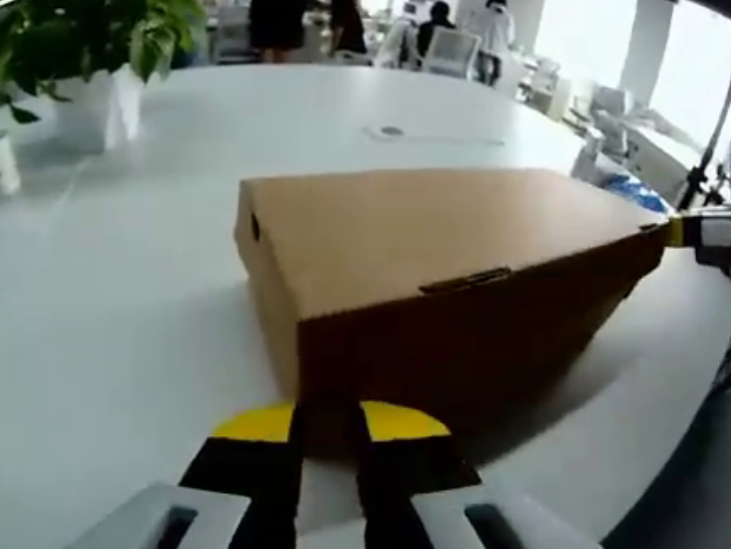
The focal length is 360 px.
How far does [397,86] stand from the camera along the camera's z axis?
85.9cm

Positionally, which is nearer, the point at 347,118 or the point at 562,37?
the point at 347,118

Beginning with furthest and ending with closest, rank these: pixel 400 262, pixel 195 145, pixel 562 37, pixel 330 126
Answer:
pixel 562 37, pixel 330 126, pixel 195 145, pixel 400 262

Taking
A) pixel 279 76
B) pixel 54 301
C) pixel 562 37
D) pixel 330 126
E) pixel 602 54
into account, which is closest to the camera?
pixel 54 301

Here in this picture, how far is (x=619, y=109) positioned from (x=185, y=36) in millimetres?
4380

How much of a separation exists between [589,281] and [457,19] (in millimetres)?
6804

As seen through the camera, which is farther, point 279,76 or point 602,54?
point 602,54

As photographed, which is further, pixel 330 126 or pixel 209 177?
pixel 330 126

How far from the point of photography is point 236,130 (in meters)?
0.493

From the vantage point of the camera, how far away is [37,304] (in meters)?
0.206

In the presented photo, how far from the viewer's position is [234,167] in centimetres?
40.8

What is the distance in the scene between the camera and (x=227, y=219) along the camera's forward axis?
0.331 m

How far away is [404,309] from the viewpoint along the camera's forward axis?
0.111 metres

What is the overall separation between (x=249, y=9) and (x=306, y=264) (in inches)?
117.98

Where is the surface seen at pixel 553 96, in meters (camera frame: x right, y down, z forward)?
(2.556, -2.261, 3.793)

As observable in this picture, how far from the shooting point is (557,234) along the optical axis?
6.60 inches

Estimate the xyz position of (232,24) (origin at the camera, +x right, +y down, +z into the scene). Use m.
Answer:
(-1.085, -2.112, 2.307)

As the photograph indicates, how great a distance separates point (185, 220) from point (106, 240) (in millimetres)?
86

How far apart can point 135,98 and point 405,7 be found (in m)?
3.867

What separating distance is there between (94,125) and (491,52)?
12.156 ft

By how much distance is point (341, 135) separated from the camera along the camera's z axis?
0.531 m

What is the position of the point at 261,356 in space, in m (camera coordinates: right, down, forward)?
(-0.070, 0.057, 0.230)

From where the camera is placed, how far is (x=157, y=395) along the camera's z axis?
7.50 inches
